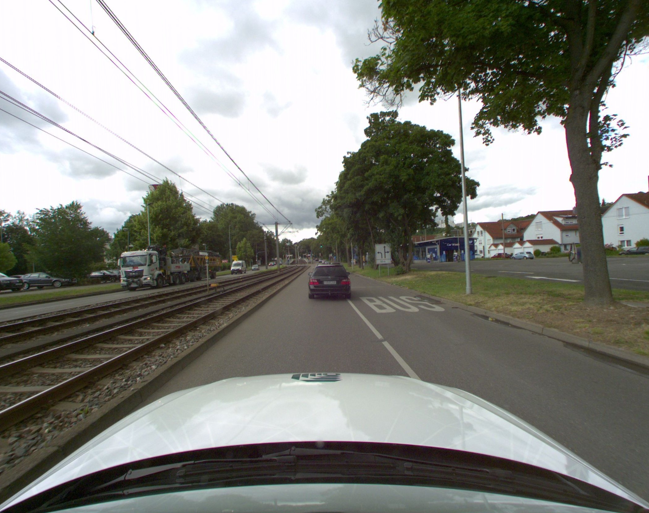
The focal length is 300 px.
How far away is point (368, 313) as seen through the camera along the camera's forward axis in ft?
29.7

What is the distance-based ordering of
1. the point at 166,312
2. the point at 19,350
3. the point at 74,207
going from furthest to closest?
the point at 74,207 → the point at 166,312 → the point at 19,350

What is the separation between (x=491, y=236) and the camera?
269 ft

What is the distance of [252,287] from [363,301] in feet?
32.4

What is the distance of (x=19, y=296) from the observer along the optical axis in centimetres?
1770

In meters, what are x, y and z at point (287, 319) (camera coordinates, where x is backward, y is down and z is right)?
(-8.12, 1.70, -1.02)

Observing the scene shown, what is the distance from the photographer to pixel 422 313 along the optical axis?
8.85m

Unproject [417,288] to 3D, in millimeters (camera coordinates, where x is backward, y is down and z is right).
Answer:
(-14285, 1510, 4347)

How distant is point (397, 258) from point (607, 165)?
16.9 meters

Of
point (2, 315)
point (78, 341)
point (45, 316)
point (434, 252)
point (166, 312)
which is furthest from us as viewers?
point (434, 252)

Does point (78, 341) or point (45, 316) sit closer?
point (78, 341)

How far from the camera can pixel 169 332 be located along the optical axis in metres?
6.77

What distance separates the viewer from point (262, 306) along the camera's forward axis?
10.5 metres

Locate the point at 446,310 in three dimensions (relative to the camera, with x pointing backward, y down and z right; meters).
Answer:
(-9.23, 1.62, 3.68)

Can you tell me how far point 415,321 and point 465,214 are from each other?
553cm

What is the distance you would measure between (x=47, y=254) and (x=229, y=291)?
23413 millimetres

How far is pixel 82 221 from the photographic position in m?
27.9

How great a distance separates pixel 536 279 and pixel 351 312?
904cm

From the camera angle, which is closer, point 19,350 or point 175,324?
point 19,350

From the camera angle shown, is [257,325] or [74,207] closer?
[257,325]

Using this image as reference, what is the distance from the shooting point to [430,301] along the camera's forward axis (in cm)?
1115

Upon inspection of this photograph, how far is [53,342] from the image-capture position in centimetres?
566

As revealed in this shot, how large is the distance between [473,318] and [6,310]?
66.5 feet
